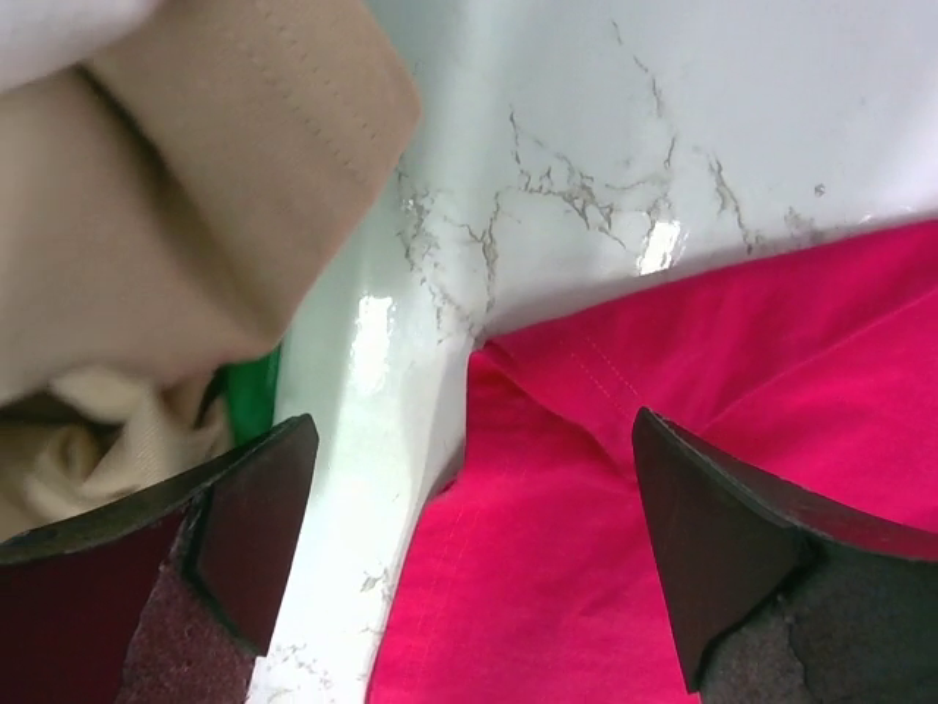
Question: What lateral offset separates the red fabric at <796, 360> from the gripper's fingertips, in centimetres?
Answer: I'd say 10.5cm right.

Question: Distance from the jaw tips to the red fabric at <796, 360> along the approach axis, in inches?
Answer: Roughly 1.4in.

